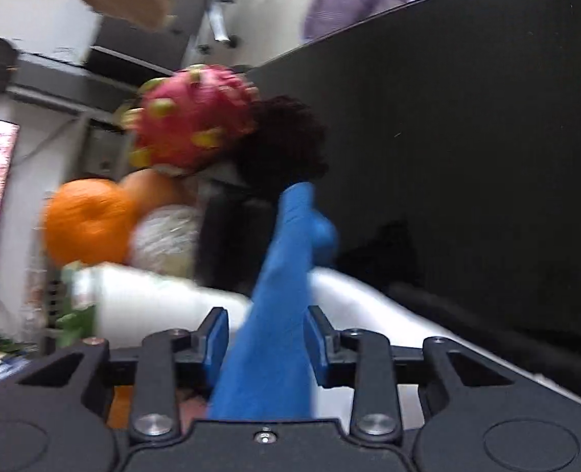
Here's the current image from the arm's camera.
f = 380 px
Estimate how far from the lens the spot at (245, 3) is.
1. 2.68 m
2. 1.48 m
2.
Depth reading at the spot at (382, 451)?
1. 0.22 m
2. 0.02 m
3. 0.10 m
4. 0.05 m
4.
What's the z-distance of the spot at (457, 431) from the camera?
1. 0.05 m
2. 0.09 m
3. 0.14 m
1.
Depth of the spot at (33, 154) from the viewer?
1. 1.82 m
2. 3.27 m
1.
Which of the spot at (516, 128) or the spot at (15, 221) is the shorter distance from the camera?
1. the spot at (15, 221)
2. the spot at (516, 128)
2.
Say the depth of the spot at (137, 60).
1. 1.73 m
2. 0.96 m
1.
